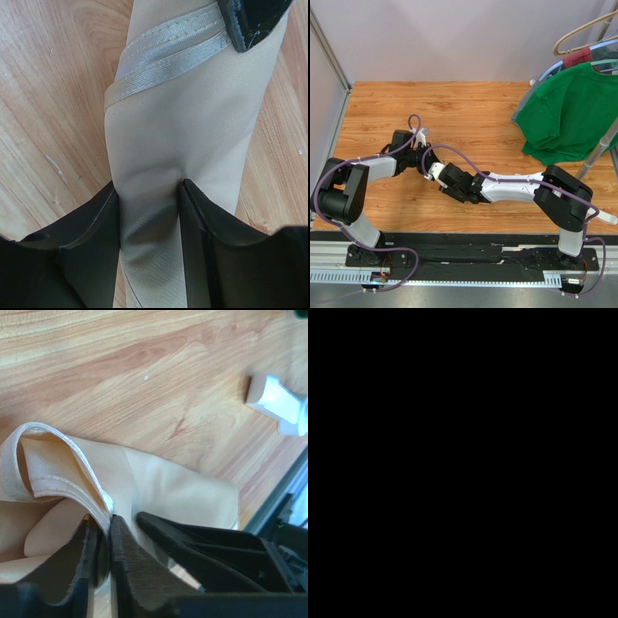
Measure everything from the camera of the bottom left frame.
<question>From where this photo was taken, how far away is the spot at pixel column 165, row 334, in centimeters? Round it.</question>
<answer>approximately 23 cm</answer>
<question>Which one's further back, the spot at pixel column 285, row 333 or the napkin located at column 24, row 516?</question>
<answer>the spot at pixel column 285, row 333</answer>
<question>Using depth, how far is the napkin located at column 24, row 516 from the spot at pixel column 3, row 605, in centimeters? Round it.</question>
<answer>approximately 13 cm</answer>
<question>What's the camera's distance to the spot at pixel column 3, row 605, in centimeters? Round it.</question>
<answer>approximately 4 cm</answer>
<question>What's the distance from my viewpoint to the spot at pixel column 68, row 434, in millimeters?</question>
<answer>approximately 175 mm</answer>
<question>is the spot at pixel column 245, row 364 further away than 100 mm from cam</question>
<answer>yes</answer>
